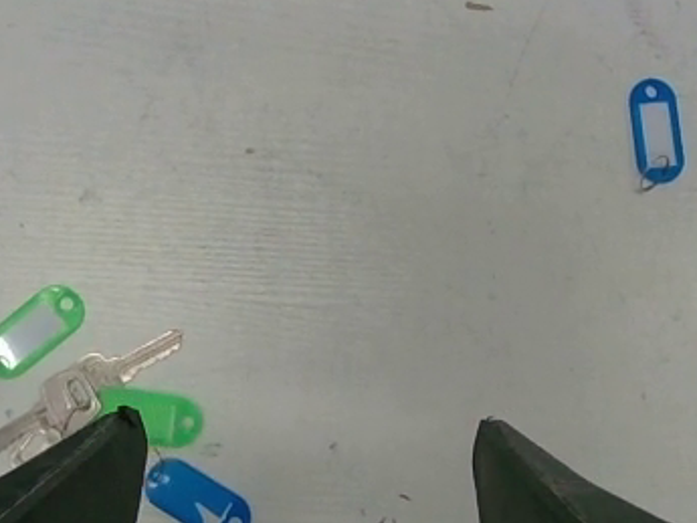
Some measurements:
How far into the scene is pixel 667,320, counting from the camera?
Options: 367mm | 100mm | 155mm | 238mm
367mm

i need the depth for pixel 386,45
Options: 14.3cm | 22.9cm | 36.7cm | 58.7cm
36.7cm

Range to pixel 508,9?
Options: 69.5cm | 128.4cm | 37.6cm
37.6cm

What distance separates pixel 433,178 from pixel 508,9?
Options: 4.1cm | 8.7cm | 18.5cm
8.7cm

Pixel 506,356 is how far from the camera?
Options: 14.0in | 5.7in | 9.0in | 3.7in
14.0in

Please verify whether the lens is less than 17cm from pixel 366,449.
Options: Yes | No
No

